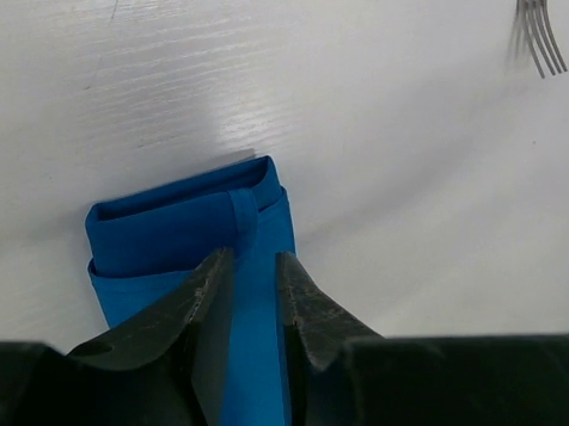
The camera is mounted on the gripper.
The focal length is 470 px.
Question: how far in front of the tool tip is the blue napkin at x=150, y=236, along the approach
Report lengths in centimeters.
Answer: 1.4 centimeters

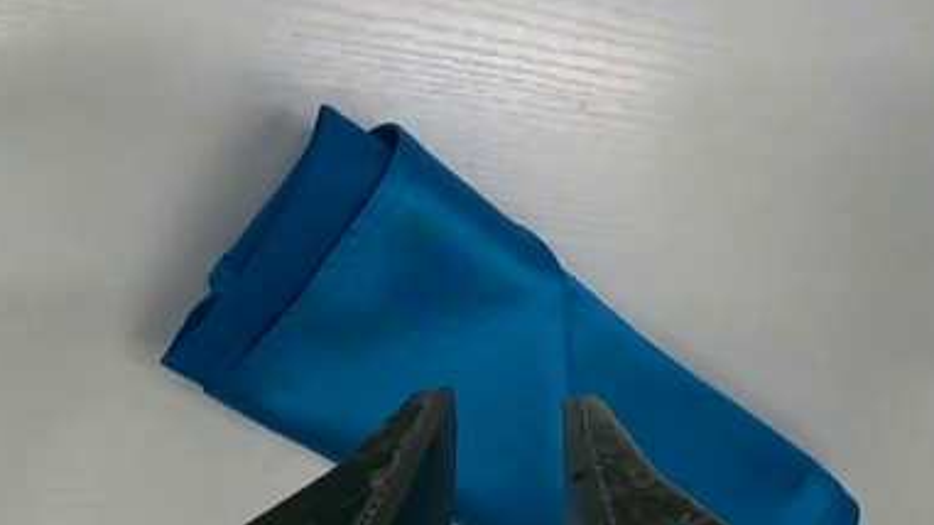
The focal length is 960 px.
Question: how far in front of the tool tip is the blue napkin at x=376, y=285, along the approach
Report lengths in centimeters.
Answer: 8.5 centimeters

